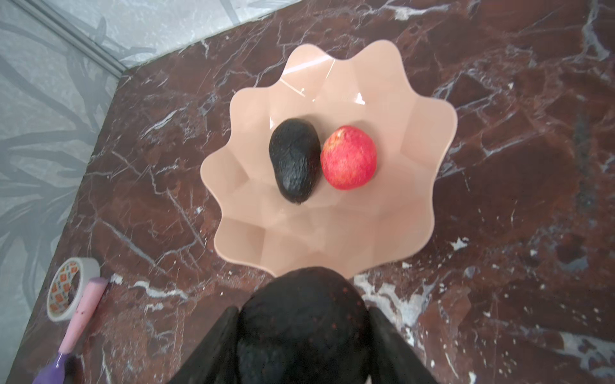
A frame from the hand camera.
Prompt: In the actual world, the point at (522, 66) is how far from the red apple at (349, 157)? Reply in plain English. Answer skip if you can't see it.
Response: The distance from the point at (522, 66) to the red apple at (349, 157) is 20.8 cm.

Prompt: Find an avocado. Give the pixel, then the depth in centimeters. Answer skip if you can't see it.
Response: (300, 335), 7.2 cm

